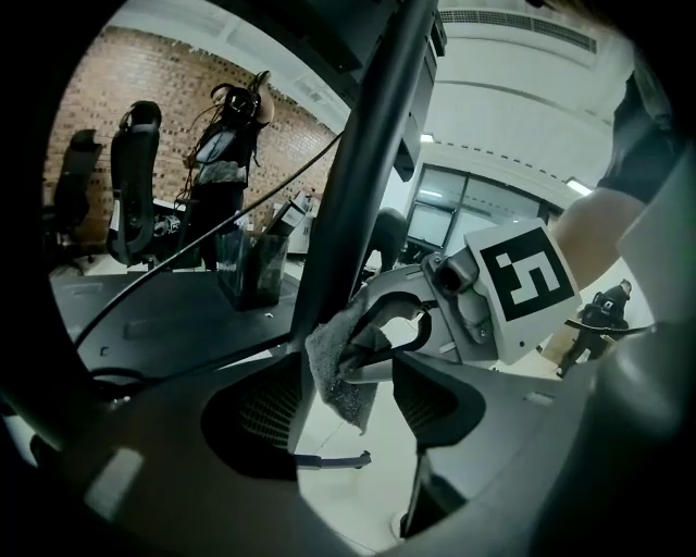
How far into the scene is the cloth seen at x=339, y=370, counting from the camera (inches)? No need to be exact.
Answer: 5 inches or so.
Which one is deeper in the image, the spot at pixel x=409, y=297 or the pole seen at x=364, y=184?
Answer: The spot at pixel x=409, y=297 is more distant.
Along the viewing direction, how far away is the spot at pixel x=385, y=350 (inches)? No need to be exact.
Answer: The spot at pixel x=385, y=350 sits about 5 inches away.
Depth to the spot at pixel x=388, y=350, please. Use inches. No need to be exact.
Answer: Somewhere near 5 inches.
